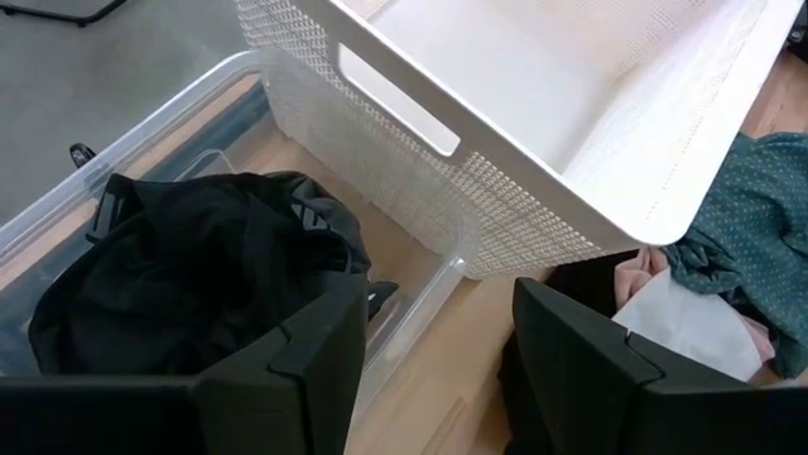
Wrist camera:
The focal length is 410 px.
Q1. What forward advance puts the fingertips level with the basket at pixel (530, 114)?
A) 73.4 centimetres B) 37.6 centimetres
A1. B

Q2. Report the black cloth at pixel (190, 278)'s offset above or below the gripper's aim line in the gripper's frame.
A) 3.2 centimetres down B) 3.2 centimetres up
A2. A

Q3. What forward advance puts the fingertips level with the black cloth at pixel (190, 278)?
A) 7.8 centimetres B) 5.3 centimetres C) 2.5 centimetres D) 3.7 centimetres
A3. A

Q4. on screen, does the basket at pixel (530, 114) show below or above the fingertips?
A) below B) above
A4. B

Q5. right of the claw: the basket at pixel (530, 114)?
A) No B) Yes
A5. B

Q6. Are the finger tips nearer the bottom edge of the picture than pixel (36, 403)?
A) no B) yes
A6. A

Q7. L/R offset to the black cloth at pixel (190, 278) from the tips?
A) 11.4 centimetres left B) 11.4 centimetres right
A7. A

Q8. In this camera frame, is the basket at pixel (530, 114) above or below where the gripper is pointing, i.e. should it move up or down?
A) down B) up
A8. B

